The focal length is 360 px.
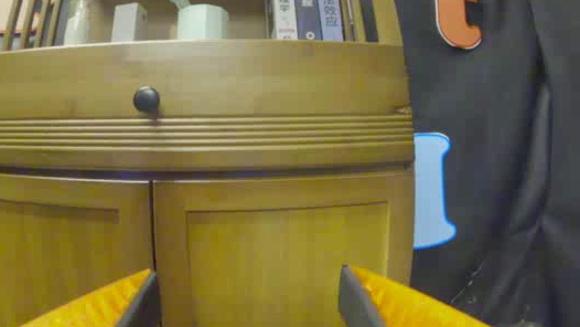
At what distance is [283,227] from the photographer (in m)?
0.33

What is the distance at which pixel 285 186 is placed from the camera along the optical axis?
1.080 feet

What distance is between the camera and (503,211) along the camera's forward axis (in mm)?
866

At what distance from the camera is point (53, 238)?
284mm

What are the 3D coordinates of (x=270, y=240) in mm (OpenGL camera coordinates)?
(-17, -83, -331)

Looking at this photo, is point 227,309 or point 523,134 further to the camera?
point 523,134

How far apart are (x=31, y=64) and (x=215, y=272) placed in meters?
0.30

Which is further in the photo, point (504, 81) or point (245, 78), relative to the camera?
point (504, 81)

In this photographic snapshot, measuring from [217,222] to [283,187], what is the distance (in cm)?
7.2

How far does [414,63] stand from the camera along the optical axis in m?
0.99

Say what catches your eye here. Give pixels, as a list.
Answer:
- pale cup [203, 20]

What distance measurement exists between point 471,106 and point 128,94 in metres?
0.96

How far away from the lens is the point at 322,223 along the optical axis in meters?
0.34

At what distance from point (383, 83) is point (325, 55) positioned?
0.219 feet

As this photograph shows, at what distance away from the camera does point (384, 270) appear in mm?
355

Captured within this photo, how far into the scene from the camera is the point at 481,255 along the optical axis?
35.25 inches

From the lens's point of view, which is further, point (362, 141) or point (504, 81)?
point (504, 81)

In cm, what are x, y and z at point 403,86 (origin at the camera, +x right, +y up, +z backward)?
(11.9, 8.7, -34.8)
